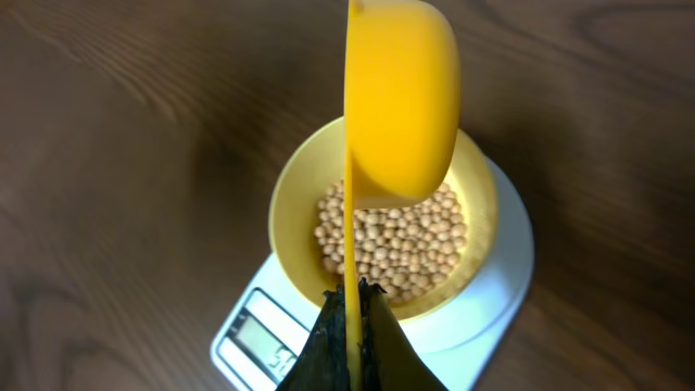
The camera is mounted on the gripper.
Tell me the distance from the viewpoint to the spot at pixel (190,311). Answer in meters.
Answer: Depth: 0.283 m.
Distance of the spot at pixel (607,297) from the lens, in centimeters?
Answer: It's 21.1 cm away.
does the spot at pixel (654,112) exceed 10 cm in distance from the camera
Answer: Yes
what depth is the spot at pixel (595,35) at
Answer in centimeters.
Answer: 27.9 cm.
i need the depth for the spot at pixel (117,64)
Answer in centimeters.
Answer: That's 44.3 cm.
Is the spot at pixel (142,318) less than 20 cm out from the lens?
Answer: No
